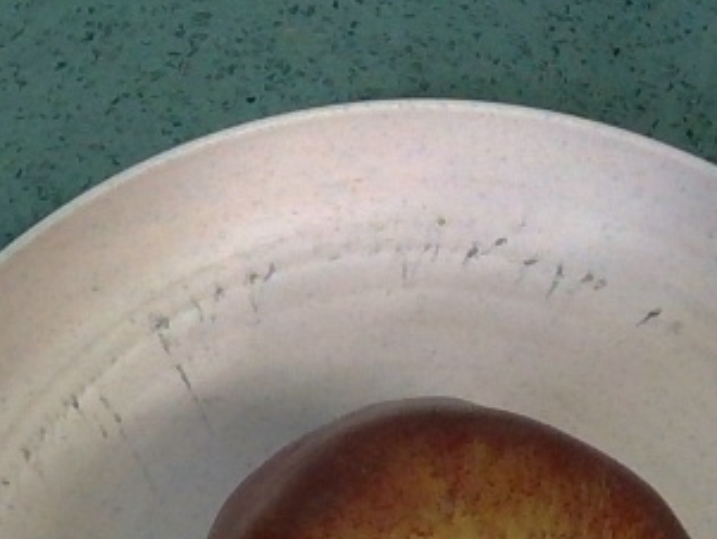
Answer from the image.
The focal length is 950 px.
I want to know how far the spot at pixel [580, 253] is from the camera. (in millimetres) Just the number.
203
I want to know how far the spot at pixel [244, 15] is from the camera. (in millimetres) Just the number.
255
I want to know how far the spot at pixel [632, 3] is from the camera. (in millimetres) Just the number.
257
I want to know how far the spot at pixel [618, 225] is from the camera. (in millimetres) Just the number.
200
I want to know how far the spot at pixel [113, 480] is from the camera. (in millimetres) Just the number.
184
